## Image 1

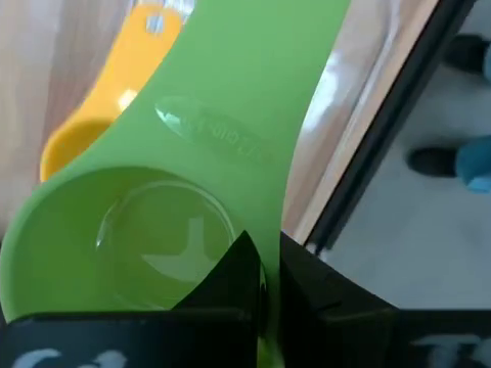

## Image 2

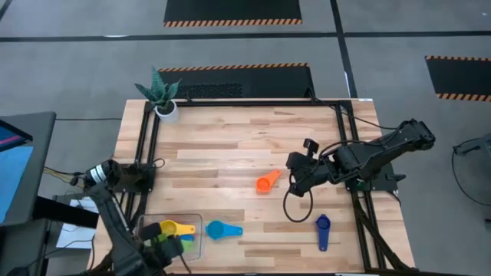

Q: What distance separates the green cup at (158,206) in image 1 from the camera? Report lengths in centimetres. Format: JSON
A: {"value_cm": 12.3}
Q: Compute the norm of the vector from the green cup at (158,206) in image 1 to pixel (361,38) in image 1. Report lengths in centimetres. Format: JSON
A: {"value_cm": 18.8}
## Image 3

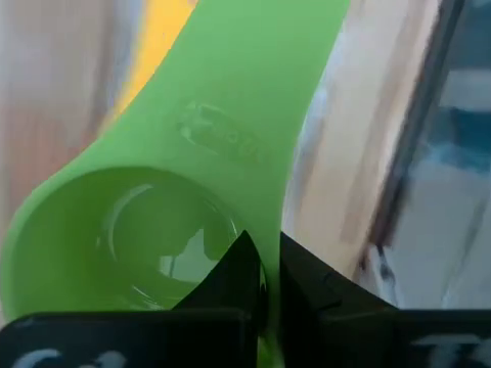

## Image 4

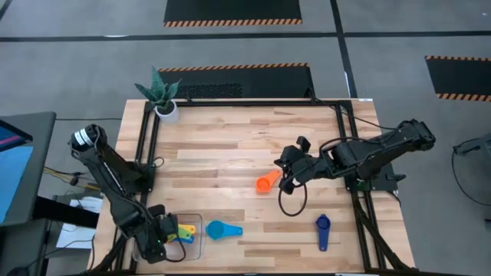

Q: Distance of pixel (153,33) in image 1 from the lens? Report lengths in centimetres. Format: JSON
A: {"value_cm": 16.5}
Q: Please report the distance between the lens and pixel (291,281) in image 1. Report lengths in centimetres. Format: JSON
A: {"value_cm": 7.4}
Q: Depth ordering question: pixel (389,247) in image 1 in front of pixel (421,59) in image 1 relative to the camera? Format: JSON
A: {"value": false}
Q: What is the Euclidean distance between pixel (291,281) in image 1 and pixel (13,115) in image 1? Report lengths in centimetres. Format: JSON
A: {"value_cm": 26.4}
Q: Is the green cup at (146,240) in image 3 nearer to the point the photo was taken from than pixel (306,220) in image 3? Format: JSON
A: {"value": true}
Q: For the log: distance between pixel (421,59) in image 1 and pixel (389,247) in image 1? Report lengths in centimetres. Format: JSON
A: {"value_cm": 14.3}
